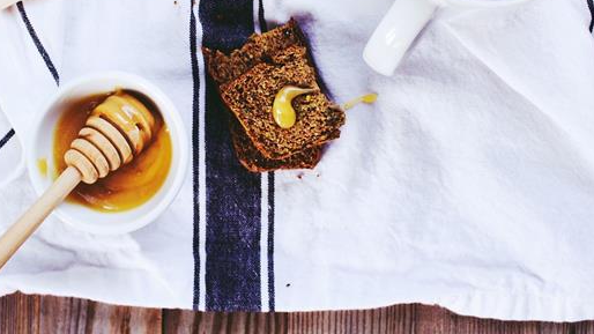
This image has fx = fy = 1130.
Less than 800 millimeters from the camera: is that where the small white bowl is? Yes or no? Yes.
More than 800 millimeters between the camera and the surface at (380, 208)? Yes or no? No.
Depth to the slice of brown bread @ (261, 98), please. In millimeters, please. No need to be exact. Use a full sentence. The camera is separated from the slice of brown bread @ (261, 98) by 533 millimeters.
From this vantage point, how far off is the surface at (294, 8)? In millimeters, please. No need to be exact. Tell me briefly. The depth of the surface at (294, 8) is 559 millimeters.
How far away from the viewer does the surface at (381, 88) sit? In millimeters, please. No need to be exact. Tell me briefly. The surface at (381, 88) is at a depth of 556 millimeters.
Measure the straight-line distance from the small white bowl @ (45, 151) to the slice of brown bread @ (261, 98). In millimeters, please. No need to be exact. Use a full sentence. The distance from the small white bowl @ (45, 151) to the slice of brown bread @ (261, 98) is 104 millimeters.
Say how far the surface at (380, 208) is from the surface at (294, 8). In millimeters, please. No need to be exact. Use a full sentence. The surface at (294, 8) lies at a distance from the surface at (380, 208) of about 108 millimeters.
